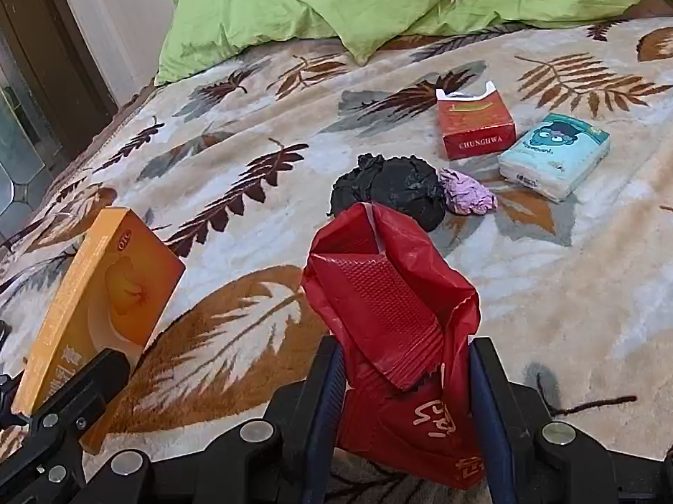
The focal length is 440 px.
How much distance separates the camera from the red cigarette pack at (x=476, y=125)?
Depth: 32.8 cm.
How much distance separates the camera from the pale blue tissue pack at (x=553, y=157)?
Depth: 27.8 cm.
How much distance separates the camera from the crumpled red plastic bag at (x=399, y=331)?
Depth: 11.4 cm.
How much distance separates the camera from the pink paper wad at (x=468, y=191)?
Depth: 28.2 cm.
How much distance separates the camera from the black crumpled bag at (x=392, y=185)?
Depth: 27.6 cm.
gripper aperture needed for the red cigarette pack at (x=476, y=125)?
Around 5.8 cm across.
